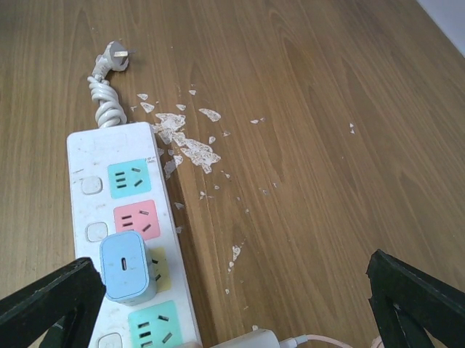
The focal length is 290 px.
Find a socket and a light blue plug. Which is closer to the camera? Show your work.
Socket: at (138, 217), depth ≈ 23.6 cm
Light blue plug: at (128, 278), depth ≈ 17.5 cm
Comparison: 17.5 < 23.6
Closer to the camera: light blue plug
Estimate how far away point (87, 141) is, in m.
0.261
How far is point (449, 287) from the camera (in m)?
0.068
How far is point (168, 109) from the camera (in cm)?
32.8
